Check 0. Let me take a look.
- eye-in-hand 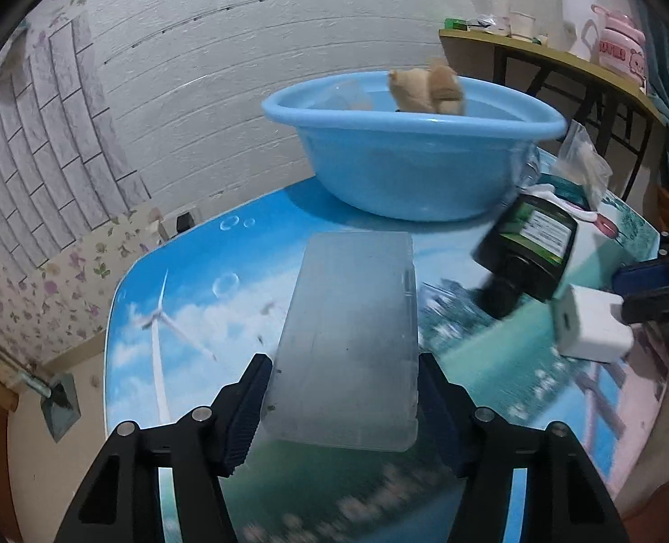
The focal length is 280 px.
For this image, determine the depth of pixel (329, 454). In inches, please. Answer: 4.1 inches
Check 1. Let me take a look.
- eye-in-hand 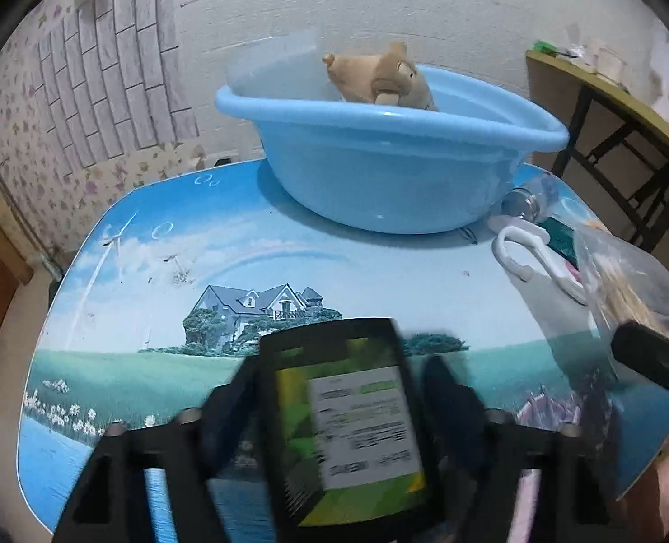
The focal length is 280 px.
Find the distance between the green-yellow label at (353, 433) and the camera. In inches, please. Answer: 3.1 inches
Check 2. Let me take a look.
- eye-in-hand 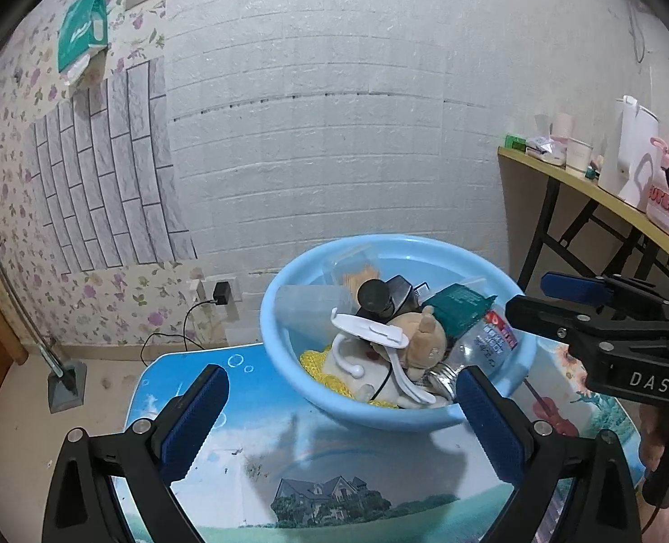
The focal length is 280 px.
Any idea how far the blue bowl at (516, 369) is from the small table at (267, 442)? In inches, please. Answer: 8.6 inches
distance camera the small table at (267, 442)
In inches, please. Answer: 8.4 inches
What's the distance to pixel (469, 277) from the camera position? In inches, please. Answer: 11.8 inches
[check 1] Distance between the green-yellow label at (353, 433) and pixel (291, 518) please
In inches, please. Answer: 1.5 inches
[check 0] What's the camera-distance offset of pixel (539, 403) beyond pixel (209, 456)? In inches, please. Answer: 1.7 inches
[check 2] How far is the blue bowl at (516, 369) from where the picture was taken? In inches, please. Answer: 6.2 inches
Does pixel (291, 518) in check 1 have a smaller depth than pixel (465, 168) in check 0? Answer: yes
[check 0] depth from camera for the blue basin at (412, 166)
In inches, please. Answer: 5.9 inches
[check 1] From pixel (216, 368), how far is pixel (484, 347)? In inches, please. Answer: 5.4 inches
